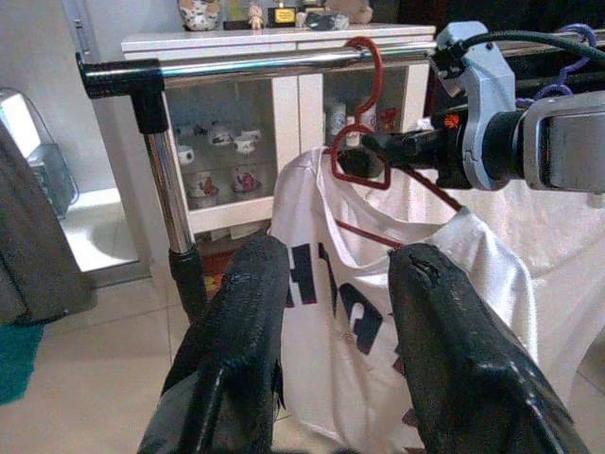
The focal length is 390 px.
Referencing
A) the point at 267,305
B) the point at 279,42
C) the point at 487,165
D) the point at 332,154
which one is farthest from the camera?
the point at 279,42

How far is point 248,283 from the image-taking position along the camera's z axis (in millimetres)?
75

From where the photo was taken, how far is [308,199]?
0.432 meters

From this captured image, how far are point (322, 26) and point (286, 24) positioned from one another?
20.1cm

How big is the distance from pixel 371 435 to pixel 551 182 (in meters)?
0.395

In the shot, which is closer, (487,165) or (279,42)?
(487,165)

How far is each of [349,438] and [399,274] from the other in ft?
1.672

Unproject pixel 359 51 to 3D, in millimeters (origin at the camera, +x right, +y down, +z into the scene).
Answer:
(50, -167, 358)

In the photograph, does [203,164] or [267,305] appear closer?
[267,305]

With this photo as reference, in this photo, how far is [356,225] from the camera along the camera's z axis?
0.426 meters

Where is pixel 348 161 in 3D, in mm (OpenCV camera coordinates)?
(43, -71, 399)

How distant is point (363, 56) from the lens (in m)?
0.358

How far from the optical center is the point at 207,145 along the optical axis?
103.5 cm

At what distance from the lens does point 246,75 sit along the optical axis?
330 millimetres

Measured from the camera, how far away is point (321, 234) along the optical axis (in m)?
0.433

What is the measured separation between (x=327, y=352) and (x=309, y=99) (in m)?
0.633

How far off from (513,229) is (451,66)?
1.279 ft

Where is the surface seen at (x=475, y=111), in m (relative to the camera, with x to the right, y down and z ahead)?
(0.118, -0.084, 0.268)

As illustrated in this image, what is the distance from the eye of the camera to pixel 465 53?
25.9 centimetres

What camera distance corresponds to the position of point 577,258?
0.566 metres

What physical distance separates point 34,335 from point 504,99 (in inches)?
53.56

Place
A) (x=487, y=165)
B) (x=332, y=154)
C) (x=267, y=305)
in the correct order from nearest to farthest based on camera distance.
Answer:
(x=267, y=305), (x=487, y=165), (x=332, y=154)

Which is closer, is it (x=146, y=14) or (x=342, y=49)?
(x=342, y=49)
